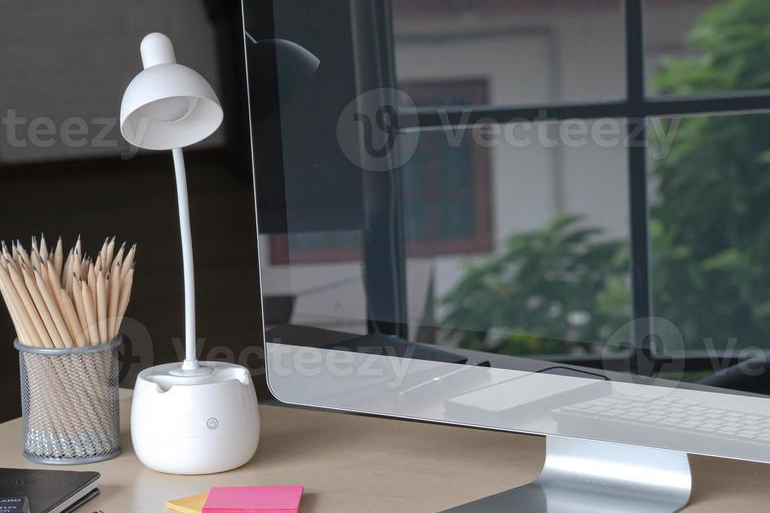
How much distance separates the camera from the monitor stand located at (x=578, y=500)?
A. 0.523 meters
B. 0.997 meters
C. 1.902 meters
C

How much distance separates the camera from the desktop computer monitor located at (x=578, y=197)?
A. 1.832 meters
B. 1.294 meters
A

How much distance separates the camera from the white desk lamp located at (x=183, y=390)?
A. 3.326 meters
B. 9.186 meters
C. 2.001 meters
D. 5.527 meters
C

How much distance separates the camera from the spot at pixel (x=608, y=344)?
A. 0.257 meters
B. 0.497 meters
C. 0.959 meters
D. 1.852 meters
D

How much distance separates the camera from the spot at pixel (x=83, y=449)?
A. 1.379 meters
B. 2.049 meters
B

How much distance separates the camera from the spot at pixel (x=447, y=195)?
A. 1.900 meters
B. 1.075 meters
A

